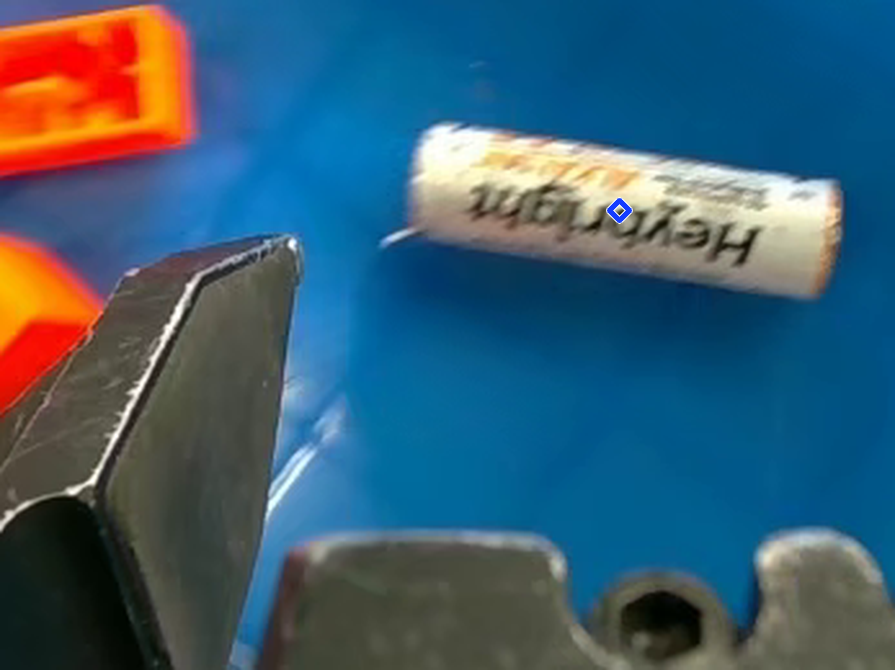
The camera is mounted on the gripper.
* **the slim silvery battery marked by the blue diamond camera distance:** 11 cm
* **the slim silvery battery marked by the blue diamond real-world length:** 5 cm
